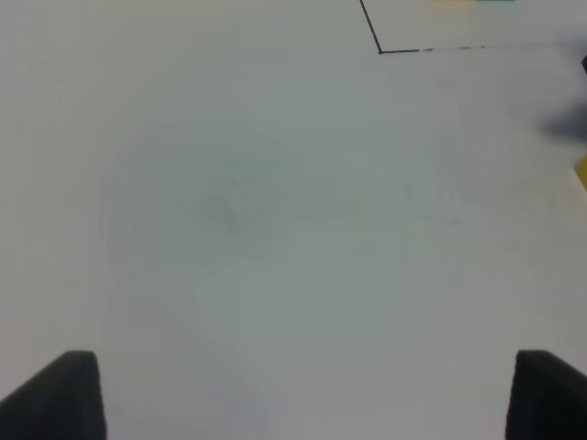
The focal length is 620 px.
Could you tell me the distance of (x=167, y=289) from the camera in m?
0.37

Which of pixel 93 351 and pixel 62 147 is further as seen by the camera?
pixel 62 147

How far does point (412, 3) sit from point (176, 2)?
0.670 feet

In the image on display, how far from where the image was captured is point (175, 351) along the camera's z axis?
0.35 metres

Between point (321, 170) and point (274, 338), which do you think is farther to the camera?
point (321, 170)

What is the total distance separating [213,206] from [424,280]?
14.6cm

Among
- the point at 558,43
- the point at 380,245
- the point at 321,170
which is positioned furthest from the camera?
the point at 558,43

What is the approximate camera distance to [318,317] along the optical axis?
0.37m

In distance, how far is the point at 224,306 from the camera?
0.37m

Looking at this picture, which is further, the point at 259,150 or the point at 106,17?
the point at 106,17

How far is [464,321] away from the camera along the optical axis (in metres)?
0.38

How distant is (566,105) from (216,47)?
28.1 centimetres

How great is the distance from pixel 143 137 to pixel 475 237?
0.24 metres

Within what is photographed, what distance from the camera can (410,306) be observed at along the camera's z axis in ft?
1.26

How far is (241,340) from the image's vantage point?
36.1 centimetres

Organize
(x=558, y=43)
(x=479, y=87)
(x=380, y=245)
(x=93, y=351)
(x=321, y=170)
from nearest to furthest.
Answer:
(x=93, y=351) → (x=380, y=245) → (x=321, y=170) → (x=479, y=87) → (x=558, y=43)

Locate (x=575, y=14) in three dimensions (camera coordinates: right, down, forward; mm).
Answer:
(253, -184, 562)

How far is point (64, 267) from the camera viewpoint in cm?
37.4

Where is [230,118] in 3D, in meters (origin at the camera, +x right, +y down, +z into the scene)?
(-0.046, -0.075, 0.455)

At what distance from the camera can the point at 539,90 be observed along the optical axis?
50.3 centimetres

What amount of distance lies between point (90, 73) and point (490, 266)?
31.8cm

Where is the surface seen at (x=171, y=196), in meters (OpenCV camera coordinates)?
(-0.081, -0.015, 0.411)

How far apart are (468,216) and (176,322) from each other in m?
0.21
